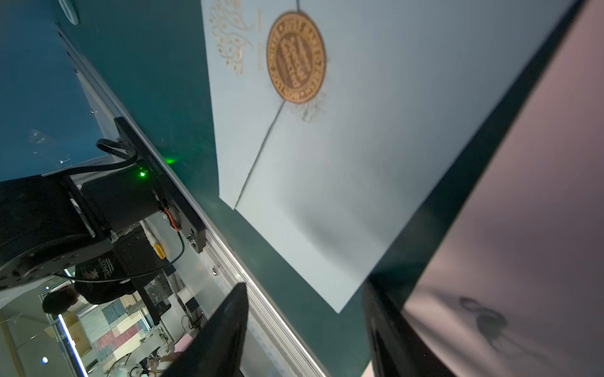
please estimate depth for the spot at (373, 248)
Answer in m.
0.086m

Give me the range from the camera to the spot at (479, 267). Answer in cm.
6.2cm

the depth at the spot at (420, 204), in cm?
6.6cm

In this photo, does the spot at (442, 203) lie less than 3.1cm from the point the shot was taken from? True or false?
false

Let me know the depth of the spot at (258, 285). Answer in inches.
7.8in

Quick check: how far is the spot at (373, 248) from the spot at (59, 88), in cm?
61.3cm

